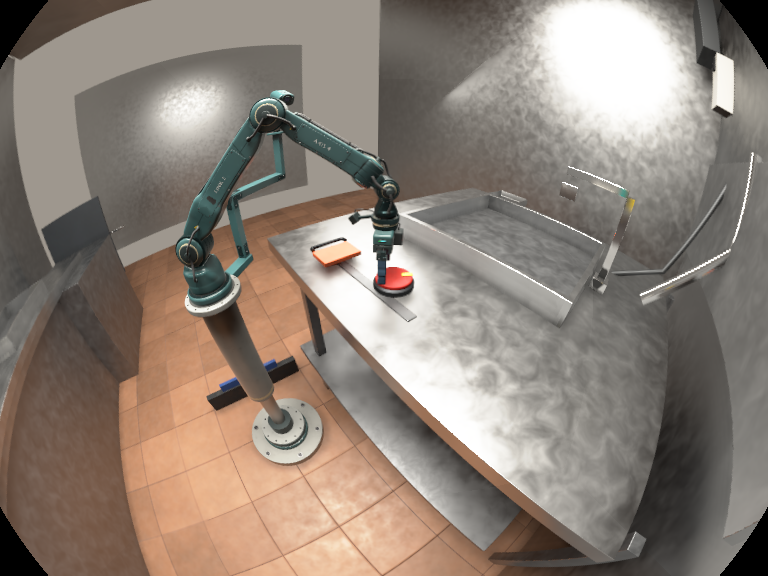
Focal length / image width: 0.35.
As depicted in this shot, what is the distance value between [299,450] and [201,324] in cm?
136.2

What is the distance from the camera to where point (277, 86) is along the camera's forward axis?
11.662 feet

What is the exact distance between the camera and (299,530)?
0.77 meters

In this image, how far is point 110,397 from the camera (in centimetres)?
99.2

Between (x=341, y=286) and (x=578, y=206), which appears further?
(x=578, y=206)

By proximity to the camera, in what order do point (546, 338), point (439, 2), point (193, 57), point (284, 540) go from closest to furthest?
point (546, 338) → point (284, 540) → point (439, 2) → point (193, 57)

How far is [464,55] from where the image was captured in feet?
4.99

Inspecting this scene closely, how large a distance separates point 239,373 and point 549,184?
2.10 metres

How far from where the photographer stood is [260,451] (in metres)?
1.03

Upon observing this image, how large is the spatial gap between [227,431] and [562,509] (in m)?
1.50

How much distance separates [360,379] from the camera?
44.77 inches

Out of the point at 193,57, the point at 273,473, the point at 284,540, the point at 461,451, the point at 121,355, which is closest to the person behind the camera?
the point at 461,451

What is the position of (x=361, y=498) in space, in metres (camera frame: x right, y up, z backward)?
(-0.100, -0.940, -0.928)

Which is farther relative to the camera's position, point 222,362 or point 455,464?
point 222,362

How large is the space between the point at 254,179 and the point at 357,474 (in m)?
4.90

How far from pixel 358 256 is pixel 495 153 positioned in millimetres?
1635

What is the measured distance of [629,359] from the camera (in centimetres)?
48.0

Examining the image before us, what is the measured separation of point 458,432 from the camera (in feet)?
1.29

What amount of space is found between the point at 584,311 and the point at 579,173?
1.414ft

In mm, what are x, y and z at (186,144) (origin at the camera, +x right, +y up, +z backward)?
(-3286, 2387, -3118)

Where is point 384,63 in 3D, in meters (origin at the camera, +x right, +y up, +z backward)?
(0.005, 2.422, -2.161)

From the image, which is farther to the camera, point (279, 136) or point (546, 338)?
point (279, 136)

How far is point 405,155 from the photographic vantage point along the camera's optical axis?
2.55m
